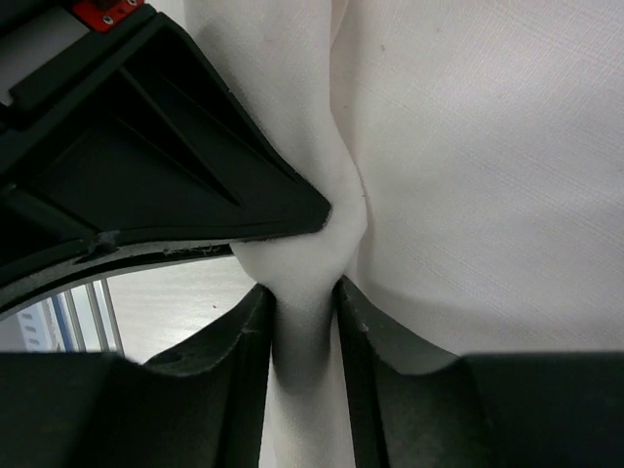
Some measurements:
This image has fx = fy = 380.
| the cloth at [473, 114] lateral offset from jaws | 5.3 centimetres to the right |
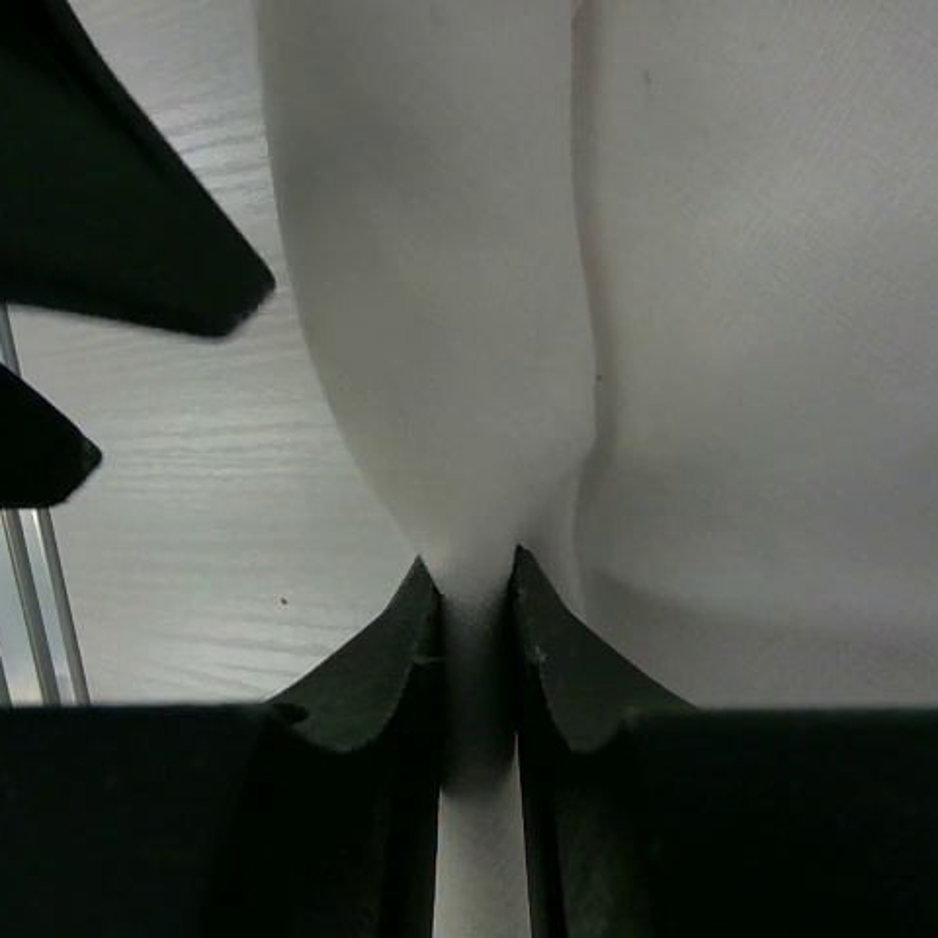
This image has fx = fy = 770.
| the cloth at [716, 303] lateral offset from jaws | 4.1 centimetres to the right |
